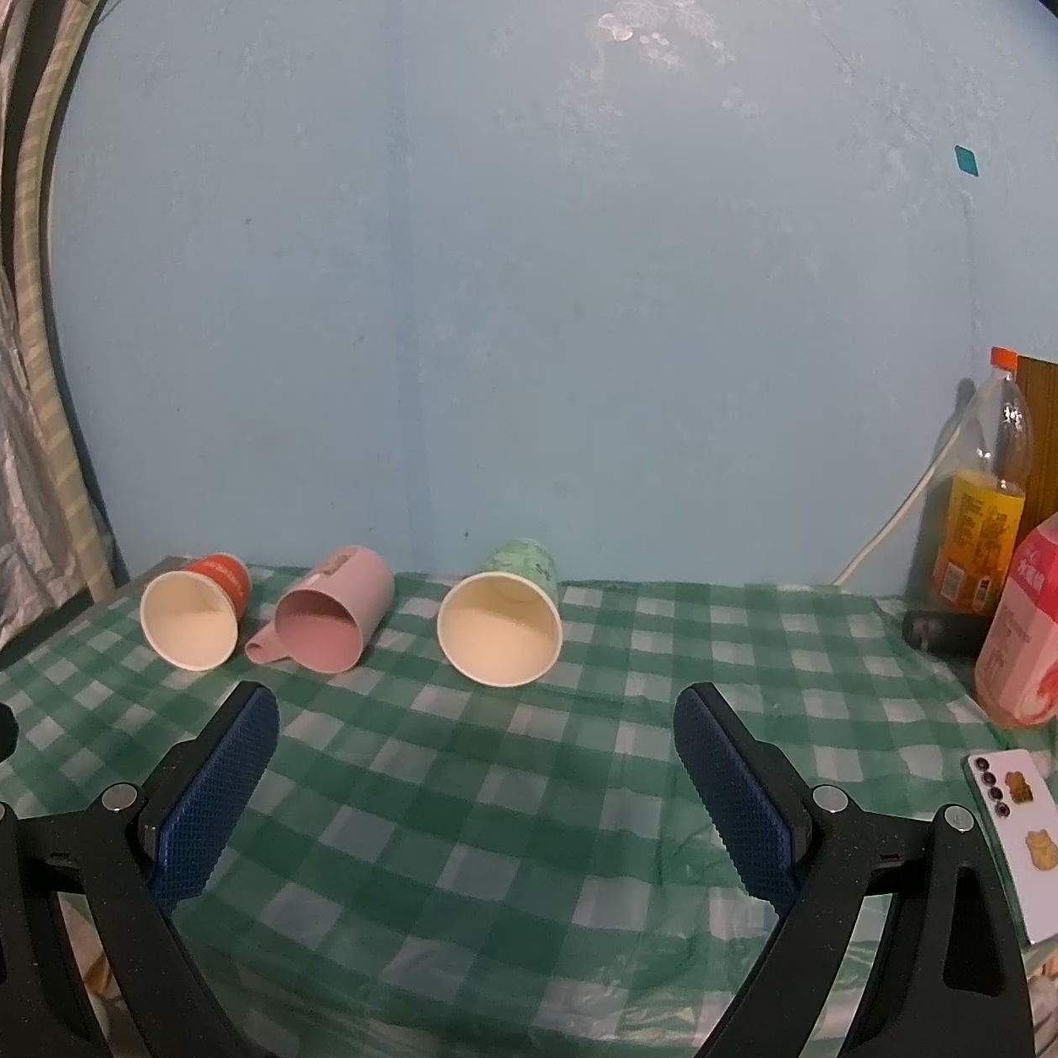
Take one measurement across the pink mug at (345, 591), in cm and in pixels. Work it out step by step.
Real size ≈ 11.0 cm
Edge pixels: (295, 661), (374, 553)
Size in pixels = √((374 − 295)² + (661 − 553)²) = 134 px
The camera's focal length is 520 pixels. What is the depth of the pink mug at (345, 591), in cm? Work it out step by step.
Distance = focal length × real size / size in pixels = 520 × 11.0 / 134 = 42.7 cm
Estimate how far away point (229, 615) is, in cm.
38.9
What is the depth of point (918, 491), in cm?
37.0
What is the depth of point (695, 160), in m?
0.322
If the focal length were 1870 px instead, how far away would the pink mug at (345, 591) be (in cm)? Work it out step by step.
Distance = focal length × real size / size in pixels = 1870 × 11.0 / 134 = 153.5 cm
